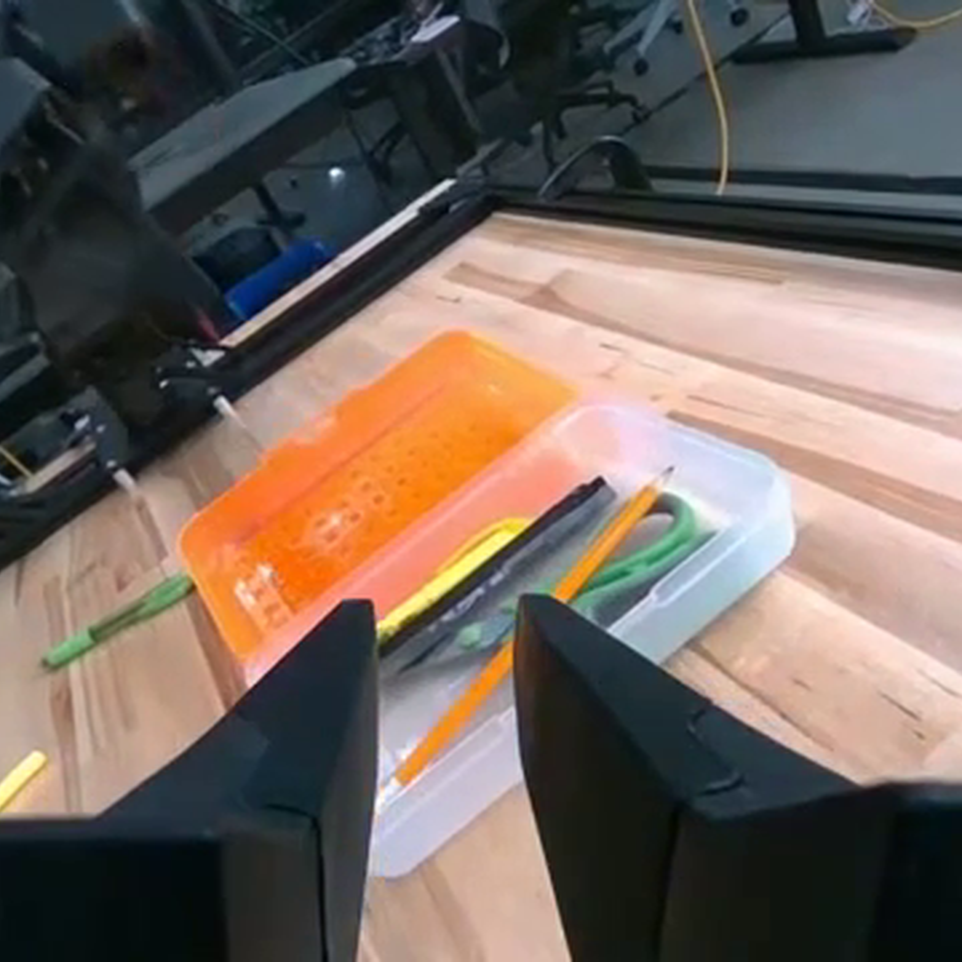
Say whether the orange pencil is left of the gripper.
[A] Yes [B] No
Answer:
B
Measured only along the gripper's pointing direction, how far away from the fingertips is the orange pencil?
[A] 12 cm [B] 24 cm
Answer:
B
